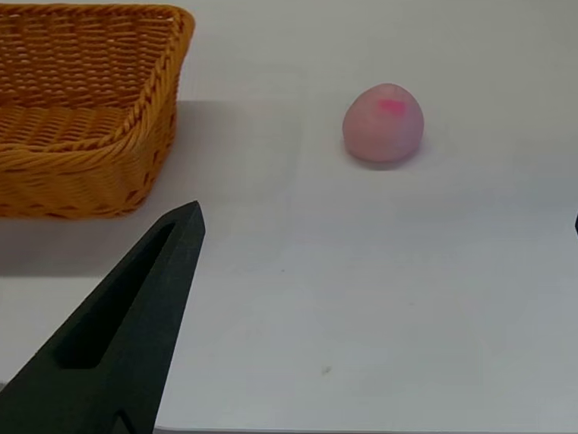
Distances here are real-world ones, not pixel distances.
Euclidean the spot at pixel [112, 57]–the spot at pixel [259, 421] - 32 cm
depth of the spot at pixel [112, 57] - 43 cm
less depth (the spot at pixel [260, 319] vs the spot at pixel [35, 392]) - The spot at pixel [35, 392]
